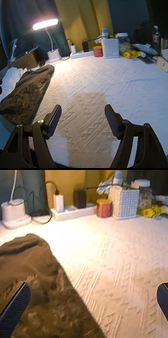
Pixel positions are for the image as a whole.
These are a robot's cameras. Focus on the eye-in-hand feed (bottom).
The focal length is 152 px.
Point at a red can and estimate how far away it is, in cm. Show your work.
Location: (103, 208)
Endpoints: (104, 198), (104, 218)
Size in pixels = 218 - 198 = 20 px
Actual size: about 7.7 cm
Depth = focal length * actual size / size in pixels = 152 * 7.7 / 20 = 58.5 cm
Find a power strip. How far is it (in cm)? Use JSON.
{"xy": [73, 212], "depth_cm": 55.1}
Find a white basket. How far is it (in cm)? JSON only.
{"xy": [125, 202], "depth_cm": 53.7}
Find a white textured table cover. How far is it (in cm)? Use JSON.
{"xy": [132, 263], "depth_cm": 35.2}
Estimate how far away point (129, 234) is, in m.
0.47
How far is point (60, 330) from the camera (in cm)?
18.5
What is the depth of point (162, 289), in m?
0.10
